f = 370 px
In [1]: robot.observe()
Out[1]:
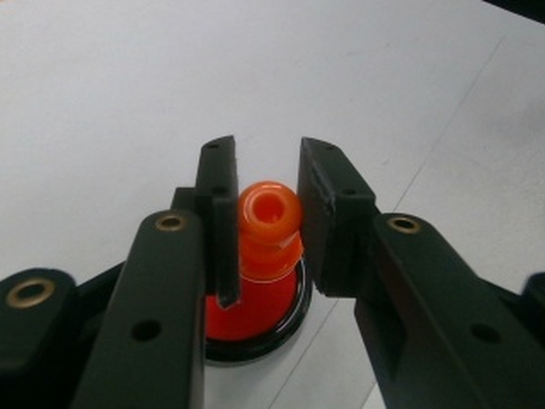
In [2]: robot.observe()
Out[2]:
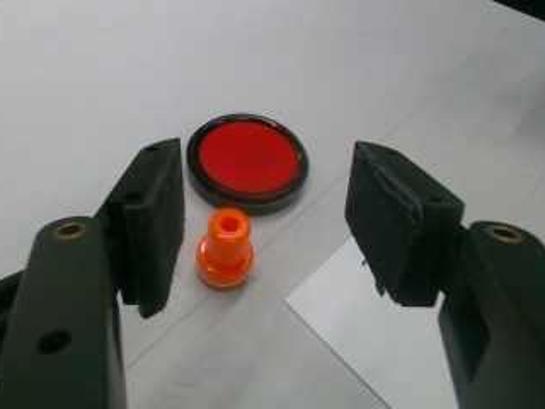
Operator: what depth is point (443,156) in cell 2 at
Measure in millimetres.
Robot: 256 millimetres
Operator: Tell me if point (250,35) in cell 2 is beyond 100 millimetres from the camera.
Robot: yep
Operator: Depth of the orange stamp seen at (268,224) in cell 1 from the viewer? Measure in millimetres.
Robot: 101 millimetres
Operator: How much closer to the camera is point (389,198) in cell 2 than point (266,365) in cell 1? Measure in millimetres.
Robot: 45 millimetres
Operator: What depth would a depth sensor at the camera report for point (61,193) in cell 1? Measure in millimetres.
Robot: 165 millimetres
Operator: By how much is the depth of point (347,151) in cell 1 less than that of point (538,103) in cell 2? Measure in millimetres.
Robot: 100 millimetres
